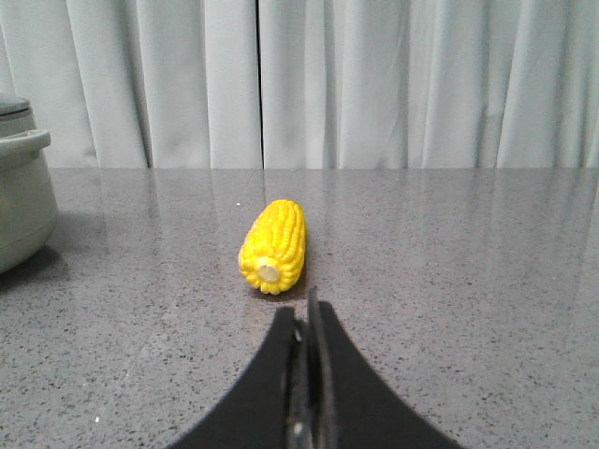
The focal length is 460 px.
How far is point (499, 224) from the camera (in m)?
0.513
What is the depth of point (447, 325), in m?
0.322
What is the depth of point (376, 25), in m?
0.690
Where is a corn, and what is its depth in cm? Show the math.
Pixel: (273, 245)
Opposite edges: (248, 233), (304, 259)
Size in pixels = √((304 - 248)² + (259 - 233)²) = 62 px
Physical size ≈ 5.1 cm
Distance from the camera = focal length · physical size / size in pixels = 460 · 5.1 / 62 = 37.8 cm
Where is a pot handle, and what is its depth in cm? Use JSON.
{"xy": [23, 144], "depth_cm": 34.5}
